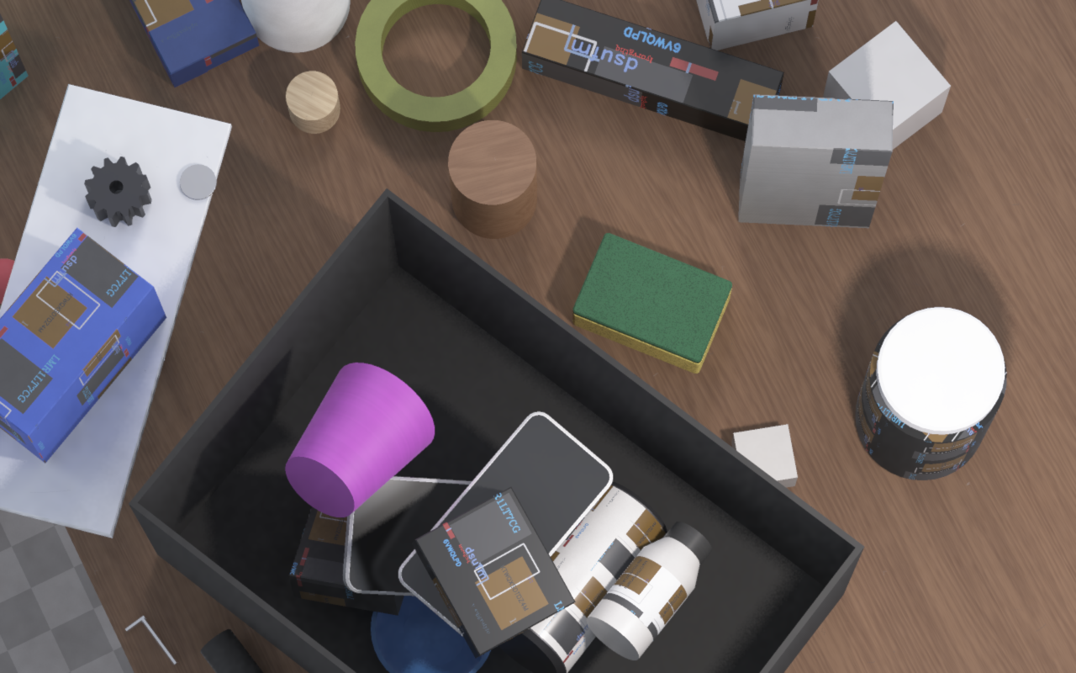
the hex key at column 154, row 635 depth from viewpoint (m) = 2.41
viewer distance to the box at column 493, row 572 (m) = 2.28
the gear at column 113, row 182 observed depth (m) = 2.36
point column 475, row 354 camera distance (m) = 2.46
